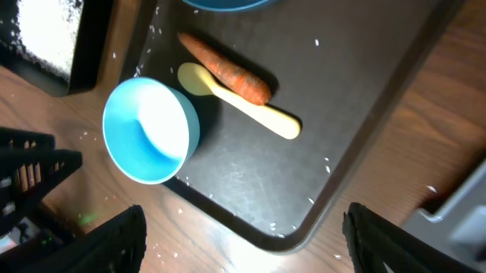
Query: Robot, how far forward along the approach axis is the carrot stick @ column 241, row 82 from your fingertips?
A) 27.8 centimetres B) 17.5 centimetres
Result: B
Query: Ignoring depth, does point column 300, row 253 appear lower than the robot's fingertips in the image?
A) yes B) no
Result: A
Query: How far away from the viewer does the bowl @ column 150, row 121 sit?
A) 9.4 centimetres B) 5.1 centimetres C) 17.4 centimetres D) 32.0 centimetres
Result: D
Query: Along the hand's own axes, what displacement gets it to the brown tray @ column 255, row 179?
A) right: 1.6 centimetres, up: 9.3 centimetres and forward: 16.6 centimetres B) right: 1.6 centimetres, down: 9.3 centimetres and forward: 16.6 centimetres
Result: B
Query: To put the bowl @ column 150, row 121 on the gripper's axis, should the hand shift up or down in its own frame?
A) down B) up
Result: A
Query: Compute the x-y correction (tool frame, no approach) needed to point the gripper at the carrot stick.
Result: right: 0.0 centimetres and up: 1.7 centimetres
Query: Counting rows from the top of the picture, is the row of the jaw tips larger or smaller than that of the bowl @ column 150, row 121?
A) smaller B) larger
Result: B
